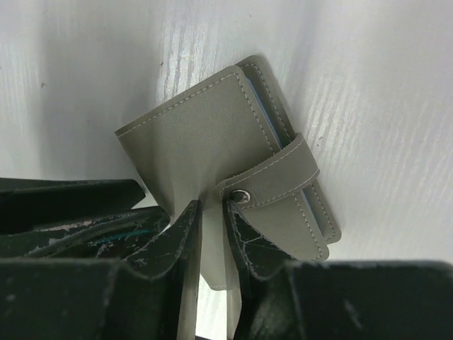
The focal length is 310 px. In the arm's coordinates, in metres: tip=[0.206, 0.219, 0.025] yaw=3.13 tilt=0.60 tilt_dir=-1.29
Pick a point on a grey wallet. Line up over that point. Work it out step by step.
Grey wallet: pixel (214, 146)
Where the gripper would land: (213, 201)
Error right in the image ≈ 0.001 m
Error up in the image ≈ 0.028 m
Image right, in the arm's axes = (cos(yaw), sin(yaw)) = (cos(3.13), sin(3.13)) = (-1.000, 0.012)
Image up, in the arm's axes = (-sin(yaw), cos(yaw)) = (-0.012, -1.000)
Move = error right * image right + error up * image up = 0.001 * (-1.000, 0.012) + 0.028 * (-0.012, -1.000) = (-0.001, -0.028) m
Target = tip + move = (0.206, 0.219) + (-0.001, -0.028) = (0.205, 0.191) m
Length of the move = sqrt((-0.001)^2 + (-0.028)^2) = 0.028 m
Lined up already (within 0.02 m)? 0.028 >= 0.02, so no
